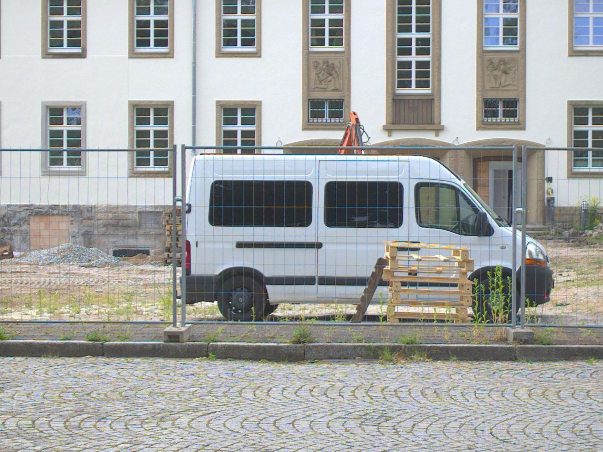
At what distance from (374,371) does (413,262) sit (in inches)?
157

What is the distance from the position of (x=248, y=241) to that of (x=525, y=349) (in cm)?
696

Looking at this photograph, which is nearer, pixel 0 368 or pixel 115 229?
pixel 0 368

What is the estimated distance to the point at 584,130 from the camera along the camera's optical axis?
4846 cm

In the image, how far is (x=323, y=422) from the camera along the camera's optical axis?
388 inches

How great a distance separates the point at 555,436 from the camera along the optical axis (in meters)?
9.48

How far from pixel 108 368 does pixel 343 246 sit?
25.2ft

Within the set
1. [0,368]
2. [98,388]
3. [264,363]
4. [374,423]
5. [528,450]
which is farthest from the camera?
[264,363]

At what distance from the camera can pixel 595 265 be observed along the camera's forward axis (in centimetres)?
3231

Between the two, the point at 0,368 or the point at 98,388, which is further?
the point at 0,368

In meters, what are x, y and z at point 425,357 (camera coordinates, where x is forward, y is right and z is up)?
(14.73, 1.24, -1.31)

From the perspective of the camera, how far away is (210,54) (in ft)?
163

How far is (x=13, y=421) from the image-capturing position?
395 inches

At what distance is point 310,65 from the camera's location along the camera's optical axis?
162 ft

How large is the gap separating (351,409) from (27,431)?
7.57 feet

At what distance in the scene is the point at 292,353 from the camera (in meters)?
14.9

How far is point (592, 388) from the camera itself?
39.5ft

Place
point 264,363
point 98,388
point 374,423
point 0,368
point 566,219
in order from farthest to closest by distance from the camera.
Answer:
point 566,219 → point 264,363 → point 0,368 → point 98,388 → point 374,423

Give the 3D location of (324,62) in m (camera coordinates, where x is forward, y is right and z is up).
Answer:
(49.18, 0.75, 5.43)

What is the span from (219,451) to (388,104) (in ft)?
134

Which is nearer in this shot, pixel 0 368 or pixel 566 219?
pixel 0 368

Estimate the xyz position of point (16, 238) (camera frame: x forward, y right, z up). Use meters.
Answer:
(50.32, -9.74, -0.44)

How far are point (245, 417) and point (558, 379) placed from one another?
3.75m
